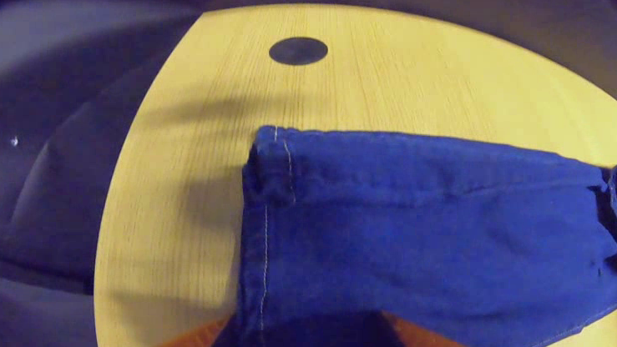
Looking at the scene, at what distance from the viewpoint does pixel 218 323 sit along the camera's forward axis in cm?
11.4

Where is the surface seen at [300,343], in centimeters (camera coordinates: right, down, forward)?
(-0.4, 10.2, 11.5)

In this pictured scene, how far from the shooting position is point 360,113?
0.193m

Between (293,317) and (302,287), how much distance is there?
0.020 metres

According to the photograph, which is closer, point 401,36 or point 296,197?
point 296,197

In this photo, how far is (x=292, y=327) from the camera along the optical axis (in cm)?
12.0

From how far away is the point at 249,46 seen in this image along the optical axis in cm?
22.9

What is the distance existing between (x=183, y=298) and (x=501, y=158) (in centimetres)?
25.0

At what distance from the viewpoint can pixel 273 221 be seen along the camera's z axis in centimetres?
15.2

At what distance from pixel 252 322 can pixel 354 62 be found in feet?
0.773

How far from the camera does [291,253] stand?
0.466 ft

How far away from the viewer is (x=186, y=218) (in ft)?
0.515

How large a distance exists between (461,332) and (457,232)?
7.4 cm

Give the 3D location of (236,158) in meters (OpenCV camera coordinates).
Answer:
(-0.048, -0.013, 0.177)

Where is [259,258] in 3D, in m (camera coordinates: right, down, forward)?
(-0.028, 0.054, 0.140)

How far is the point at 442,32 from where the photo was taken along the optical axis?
245 millimetres

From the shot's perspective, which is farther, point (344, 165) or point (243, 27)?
point (243, 27)

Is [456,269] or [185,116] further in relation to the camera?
[185,116]

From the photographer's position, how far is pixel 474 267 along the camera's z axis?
0.137 m

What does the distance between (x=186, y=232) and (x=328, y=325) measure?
10.7 centimetres

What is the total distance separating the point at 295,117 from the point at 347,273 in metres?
0.126
